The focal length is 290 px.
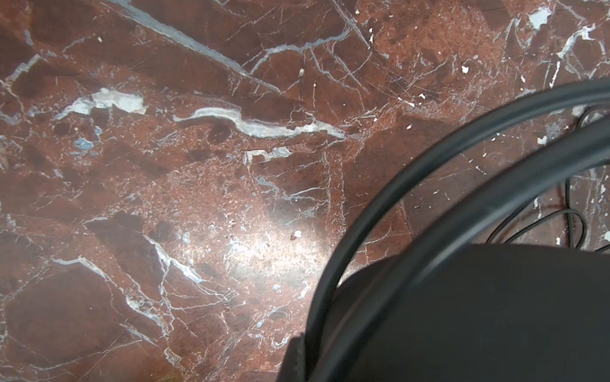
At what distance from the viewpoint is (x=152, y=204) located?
0.722ft

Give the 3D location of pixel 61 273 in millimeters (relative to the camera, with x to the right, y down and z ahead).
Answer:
(-180, 57, 220)

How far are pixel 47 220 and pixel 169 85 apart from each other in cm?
12.5

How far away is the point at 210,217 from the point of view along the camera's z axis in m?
0.229

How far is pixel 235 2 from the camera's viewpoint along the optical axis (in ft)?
0.657

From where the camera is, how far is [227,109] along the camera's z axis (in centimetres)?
21.4

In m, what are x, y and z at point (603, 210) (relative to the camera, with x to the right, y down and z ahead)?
(0.320, 0.020, 0.295)

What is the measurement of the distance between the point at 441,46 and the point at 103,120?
0.850ft

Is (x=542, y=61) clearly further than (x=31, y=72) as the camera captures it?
Yes

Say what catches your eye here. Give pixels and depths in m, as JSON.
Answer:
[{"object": "marble", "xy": [573, 220], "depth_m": 0.291}]

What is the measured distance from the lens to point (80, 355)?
236mm

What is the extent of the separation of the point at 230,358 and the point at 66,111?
218 millimetres

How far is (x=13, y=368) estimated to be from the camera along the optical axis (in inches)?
9.04

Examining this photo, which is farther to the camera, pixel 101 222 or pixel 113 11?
pixel 101 222

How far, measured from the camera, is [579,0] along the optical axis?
240 millimetres

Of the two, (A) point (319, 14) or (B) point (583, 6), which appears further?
(B) point (583, 6)

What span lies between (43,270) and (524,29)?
42.0cm

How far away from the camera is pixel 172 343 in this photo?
0.808ft
